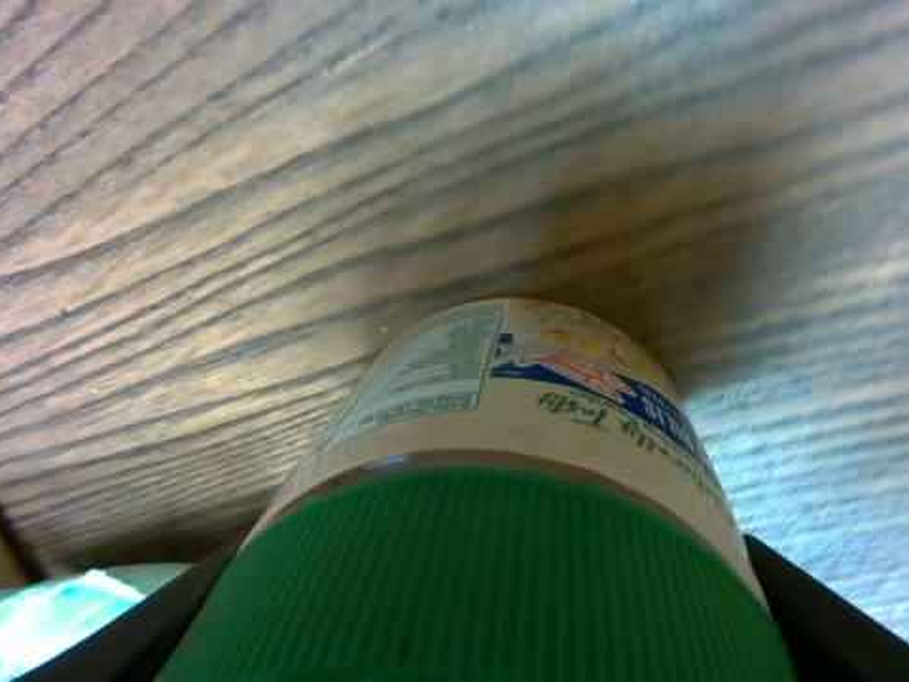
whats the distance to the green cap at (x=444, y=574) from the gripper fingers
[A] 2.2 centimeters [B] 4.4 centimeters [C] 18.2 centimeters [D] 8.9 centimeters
[B] 4.4 centimeters
